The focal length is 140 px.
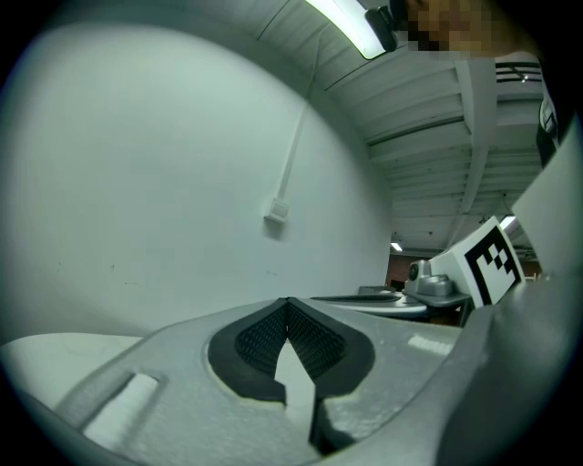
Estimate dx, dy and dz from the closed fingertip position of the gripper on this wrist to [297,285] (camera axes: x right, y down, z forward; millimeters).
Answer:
(32, 225, 577)

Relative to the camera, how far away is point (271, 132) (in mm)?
591

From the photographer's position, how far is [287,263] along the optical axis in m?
0.649

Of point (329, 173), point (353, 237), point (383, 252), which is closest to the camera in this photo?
point (329, 173)

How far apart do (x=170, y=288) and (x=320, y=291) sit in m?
0.757

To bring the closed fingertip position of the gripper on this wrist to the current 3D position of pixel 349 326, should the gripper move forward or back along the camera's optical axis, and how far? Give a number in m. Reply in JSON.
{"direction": "back", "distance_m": 0.048}

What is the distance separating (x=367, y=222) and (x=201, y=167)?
4.467 feet

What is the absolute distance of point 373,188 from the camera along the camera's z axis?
140.8 cm

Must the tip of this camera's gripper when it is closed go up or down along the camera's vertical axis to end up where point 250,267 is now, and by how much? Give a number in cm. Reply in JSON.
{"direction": "down", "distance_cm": 9.0}

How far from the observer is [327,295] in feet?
2.773

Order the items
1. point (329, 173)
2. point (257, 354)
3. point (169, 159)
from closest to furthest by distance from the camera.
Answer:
point (257, 354), point (169, 159), point (329, 173)

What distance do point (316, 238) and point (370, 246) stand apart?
33.28 inches

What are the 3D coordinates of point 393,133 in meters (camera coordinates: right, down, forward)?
(1.152, -1.094, 1.108)

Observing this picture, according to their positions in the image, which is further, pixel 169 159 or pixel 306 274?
pixel 306 274

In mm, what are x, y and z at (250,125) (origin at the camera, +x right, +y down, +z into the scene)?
(-177, -489, 523)

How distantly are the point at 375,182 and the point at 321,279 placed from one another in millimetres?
1403

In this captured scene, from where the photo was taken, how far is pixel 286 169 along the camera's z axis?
2.114ft

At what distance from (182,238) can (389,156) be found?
1903mm

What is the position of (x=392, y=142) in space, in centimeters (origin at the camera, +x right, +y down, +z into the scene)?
(115.1, -101.1, 117.3)

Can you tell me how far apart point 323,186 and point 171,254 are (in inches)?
32.85

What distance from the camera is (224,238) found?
1.571 feet

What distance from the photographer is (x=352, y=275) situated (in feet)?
3.459

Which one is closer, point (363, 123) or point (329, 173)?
point (329, 173)

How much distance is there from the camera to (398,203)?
2.408m

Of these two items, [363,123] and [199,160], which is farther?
[363,123]

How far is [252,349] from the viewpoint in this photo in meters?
0.064

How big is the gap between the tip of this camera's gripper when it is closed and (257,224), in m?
0.477
